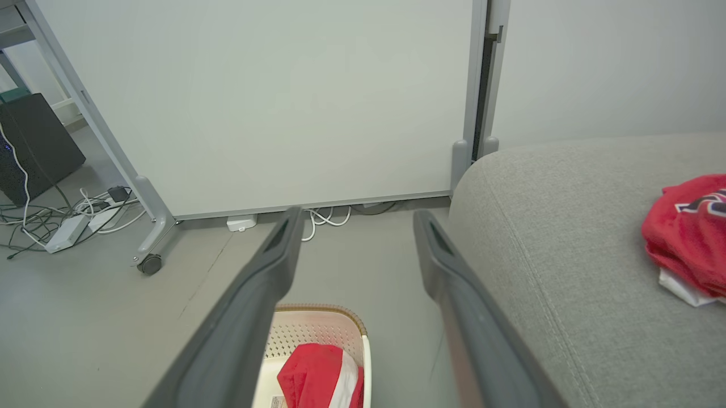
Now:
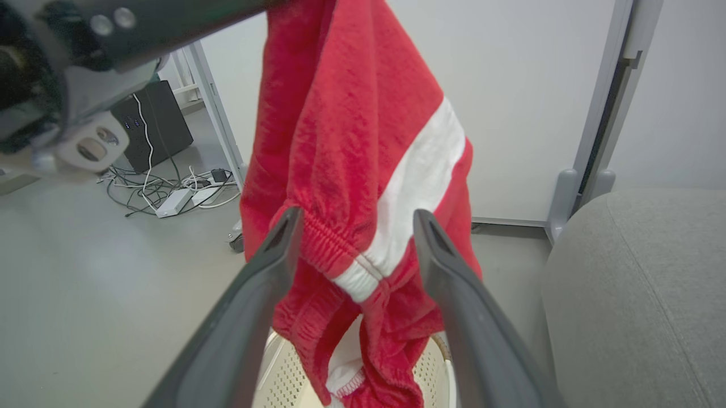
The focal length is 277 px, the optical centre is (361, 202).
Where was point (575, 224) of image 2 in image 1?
[460, 188]
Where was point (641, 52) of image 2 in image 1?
[502, 27]
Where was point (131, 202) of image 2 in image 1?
[13, 241]
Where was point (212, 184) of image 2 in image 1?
[112, 205]
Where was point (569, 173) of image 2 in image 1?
[460, 143]
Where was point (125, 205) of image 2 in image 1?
[7, 246]
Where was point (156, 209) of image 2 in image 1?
[46, 245]
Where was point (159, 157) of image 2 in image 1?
[42, 184]
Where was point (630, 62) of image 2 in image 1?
[496, 36]
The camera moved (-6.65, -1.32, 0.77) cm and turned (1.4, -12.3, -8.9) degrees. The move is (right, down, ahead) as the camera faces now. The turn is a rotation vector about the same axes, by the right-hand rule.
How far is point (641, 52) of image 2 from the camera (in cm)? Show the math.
Same point in image 1: (502, 27)
Lens distortion: too large to triangulate
Estimated depth ≈ 50.2 cm
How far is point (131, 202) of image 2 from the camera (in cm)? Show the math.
Same point in image 1: (13, 241)
Lens distortion: too large to triangulate
Estimated depth ≈ 136.2 cm
